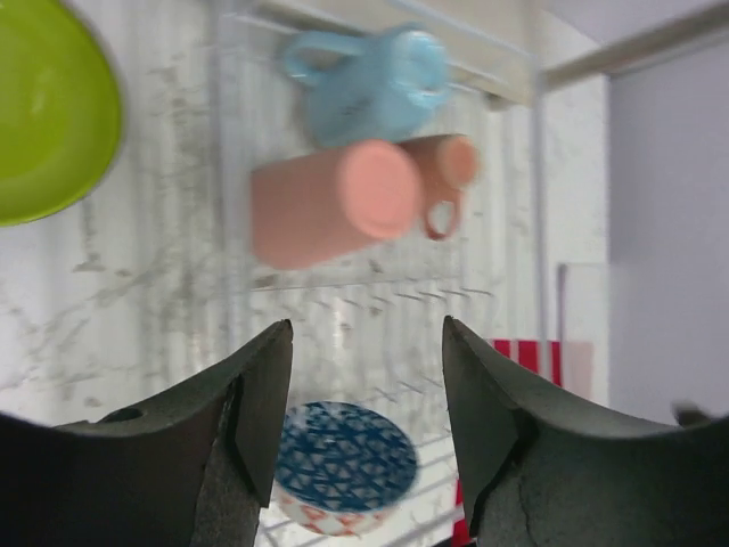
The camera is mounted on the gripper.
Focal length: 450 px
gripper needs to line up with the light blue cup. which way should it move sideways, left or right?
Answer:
right
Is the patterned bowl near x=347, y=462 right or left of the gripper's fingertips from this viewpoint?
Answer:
left
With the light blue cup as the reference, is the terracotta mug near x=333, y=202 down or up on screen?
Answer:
down
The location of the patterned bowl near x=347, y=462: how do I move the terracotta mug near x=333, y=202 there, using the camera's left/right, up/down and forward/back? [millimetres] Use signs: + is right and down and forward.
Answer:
+3, +189, +96
